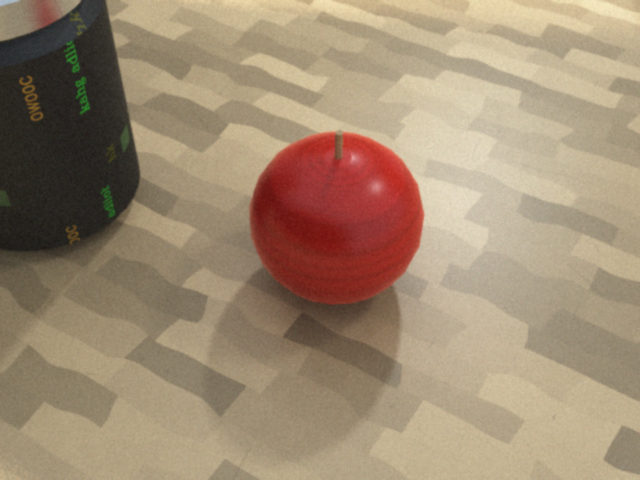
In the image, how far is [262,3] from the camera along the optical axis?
437mm

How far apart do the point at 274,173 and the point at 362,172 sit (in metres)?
0.030

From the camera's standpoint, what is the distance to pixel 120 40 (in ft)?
1.352

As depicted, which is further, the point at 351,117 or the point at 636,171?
the point at 351,117

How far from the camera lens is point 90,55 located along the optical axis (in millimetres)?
270

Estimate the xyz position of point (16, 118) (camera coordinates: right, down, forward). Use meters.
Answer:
(-0.097, -0.039, 0.263)

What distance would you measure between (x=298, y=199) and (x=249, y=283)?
0.055 meters

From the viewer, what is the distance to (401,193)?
26.8 centimetres

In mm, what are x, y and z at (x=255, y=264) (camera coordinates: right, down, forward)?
(-24, 9, 310)

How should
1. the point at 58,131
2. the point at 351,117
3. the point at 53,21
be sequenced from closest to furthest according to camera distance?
1. the point at 53,21
2. the point at 58,131
3. the point at 351,117

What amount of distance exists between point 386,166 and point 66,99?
0.351 feet

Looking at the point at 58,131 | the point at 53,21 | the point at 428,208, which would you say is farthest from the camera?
the point at 428,208

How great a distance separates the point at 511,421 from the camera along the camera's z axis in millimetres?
265

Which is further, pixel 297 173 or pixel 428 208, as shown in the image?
pixel 428 208

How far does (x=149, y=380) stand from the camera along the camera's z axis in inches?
10.80

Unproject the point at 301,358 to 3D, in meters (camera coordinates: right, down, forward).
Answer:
(-0.006, 0.041, 0.281)

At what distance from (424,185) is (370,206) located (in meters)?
0.086

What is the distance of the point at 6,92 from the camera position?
10.05 inches

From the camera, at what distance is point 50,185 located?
0.286m

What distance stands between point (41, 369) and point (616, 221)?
224 millimetres

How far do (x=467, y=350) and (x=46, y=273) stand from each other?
0.514 feet

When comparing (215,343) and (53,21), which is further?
(215,343)

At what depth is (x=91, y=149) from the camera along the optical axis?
289mm
